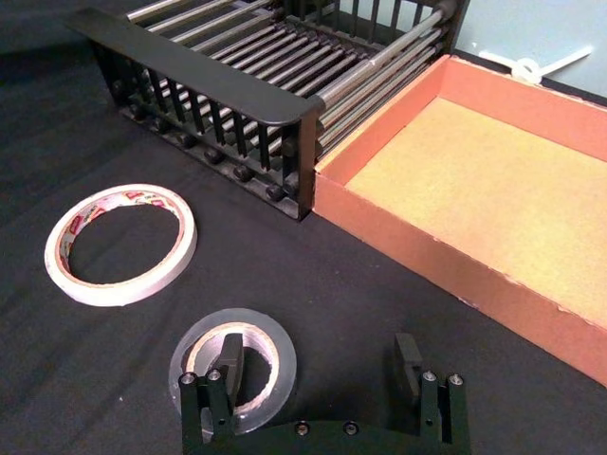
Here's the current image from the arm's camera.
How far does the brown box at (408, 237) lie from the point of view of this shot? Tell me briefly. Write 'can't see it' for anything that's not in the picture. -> Looks like 22.0 cm.
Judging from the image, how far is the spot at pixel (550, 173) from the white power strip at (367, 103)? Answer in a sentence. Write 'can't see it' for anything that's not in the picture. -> can't see it
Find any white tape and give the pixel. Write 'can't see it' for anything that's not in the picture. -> (123, 292)
